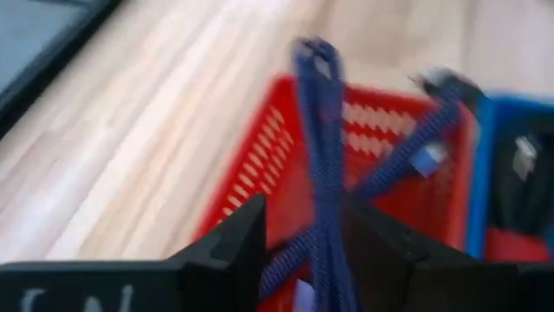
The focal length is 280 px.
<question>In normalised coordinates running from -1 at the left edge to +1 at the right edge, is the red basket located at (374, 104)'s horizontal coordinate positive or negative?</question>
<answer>Positive.</answer>
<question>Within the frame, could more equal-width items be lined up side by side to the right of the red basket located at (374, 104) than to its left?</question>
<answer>No.</answer>
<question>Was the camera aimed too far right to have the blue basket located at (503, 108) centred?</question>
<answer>No.</answer>
